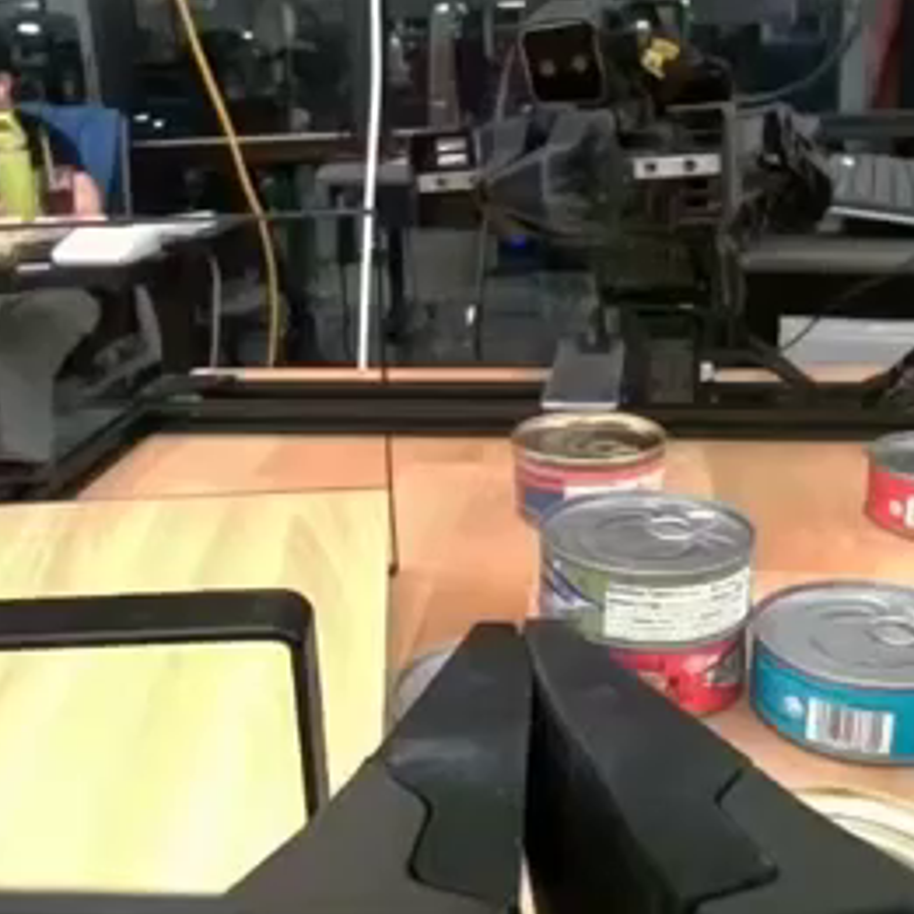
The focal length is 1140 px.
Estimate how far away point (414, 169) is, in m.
0.63
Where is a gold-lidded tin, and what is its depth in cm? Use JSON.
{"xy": [590, 453], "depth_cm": 61.0}
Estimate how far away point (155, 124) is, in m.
3.00
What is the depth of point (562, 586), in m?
0.43
